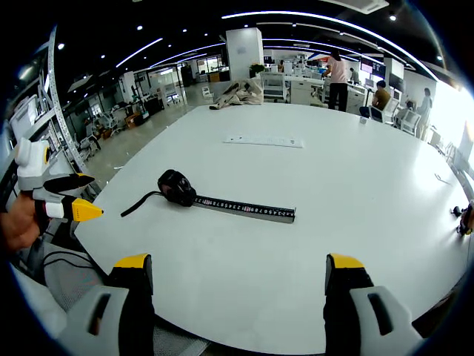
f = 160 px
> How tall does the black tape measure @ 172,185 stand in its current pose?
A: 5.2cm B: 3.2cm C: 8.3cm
C
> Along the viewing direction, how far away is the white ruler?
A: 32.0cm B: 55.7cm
B
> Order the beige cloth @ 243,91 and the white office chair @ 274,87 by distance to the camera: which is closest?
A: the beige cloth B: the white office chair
A
